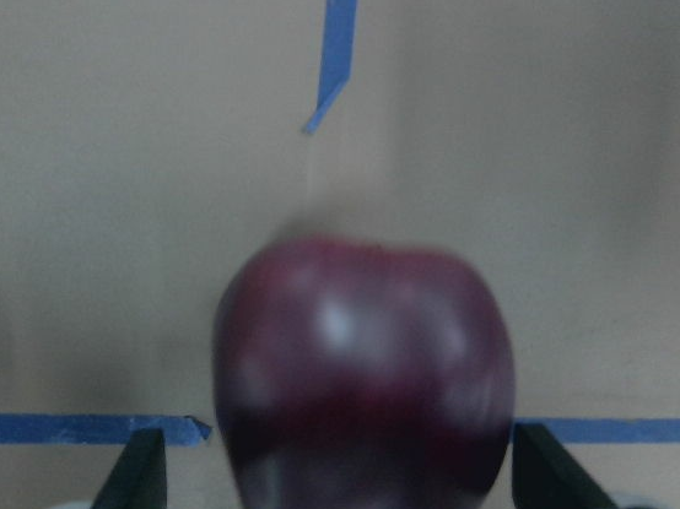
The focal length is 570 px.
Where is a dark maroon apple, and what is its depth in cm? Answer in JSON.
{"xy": [365, 363], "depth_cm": 14.7}
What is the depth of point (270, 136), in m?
0.173
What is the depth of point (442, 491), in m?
0.145
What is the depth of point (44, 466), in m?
0.180
